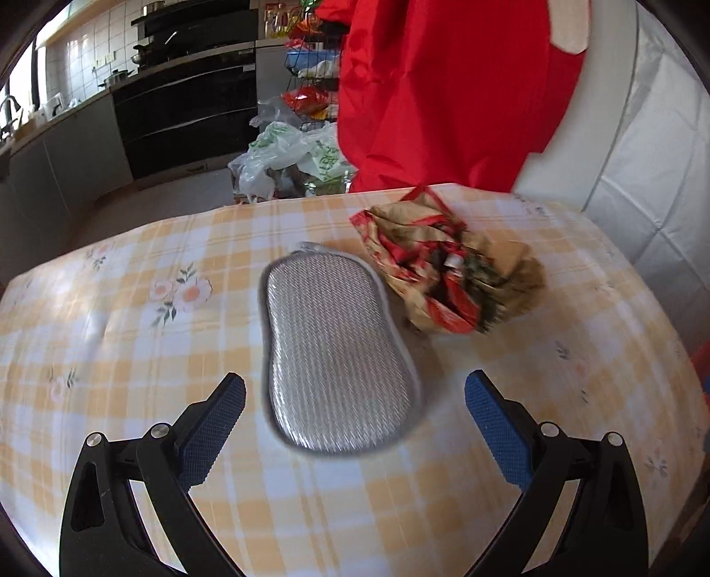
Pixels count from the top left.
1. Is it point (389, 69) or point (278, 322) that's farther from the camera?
point (389, 69)
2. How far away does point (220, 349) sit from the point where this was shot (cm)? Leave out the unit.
17.5
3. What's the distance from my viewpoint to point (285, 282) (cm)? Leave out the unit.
19.1
